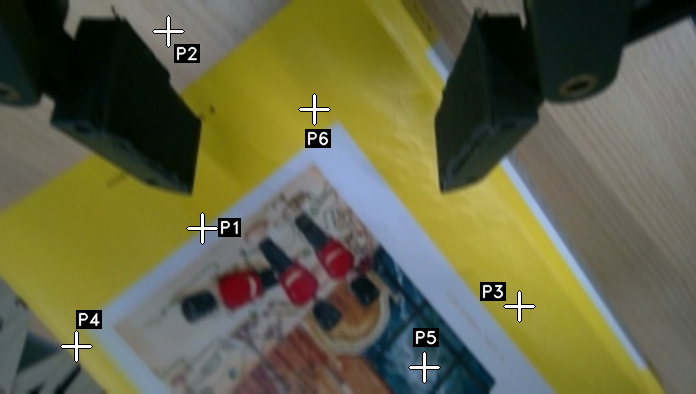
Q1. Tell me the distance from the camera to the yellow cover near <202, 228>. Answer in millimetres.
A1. about 118 mm

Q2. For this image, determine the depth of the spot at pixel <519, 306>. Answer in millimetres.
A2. about 134 mm

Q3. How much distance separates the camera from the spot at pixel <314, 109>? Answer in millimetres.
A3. about 121 mm

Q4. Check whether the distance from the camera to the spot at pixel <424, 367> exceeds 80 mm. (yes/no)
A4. yes

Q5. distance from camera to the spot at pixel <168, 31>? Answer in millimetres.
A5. about 152 mm

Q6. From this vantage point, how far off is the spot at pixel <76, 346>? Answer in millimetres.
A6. about 110 mm

